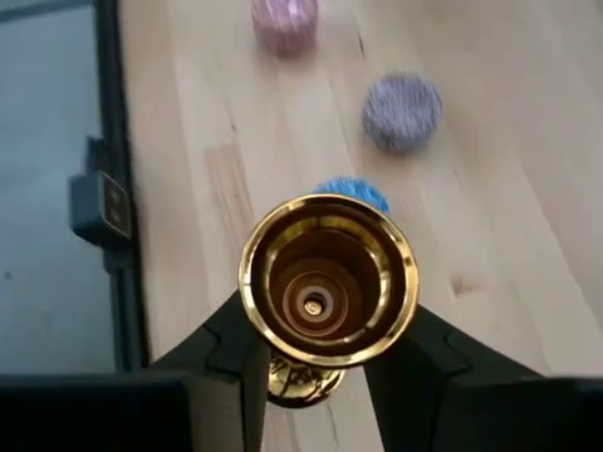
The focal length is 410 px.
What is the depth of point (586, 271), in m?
0.315
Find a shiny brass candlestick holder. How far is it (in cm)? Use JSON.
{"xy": [328, 279], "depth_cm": 9.0}
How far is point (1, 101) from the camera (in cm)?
140.4
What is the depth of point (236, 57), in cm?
40.7
